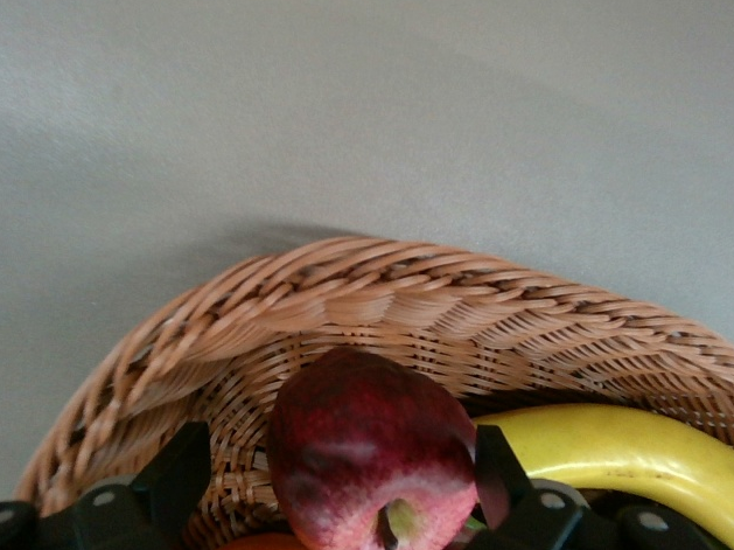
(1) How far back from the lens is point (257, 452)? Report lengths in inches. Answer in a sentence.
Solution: The picture puts point (257, 452) at a depth of 8.0 inches.
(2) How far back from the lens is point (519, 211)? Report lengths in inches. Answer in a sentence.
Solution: The picture puts point (519, 211) at a depth of 8.9 inches.
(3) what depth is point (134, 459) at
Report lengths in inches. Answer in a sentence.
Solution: The distance from the camera to point (134, 459) is 6.6 inches.
